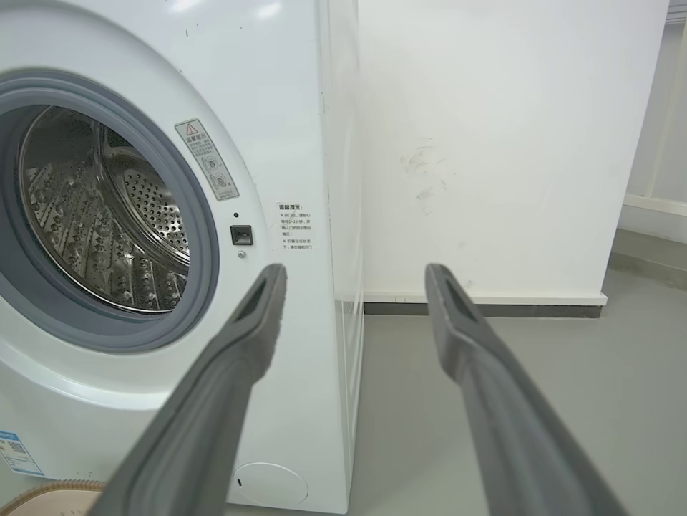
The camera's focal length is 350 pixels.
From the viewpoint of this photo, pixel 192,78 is 0.308 metres away.
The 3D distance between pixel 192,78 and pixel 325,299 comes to 0.244 metres.
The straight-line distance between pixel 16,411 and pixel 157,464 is 0.705 metres.
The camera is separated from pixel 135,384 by 0.501 metres.
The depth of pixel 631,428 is 0.667 metres.
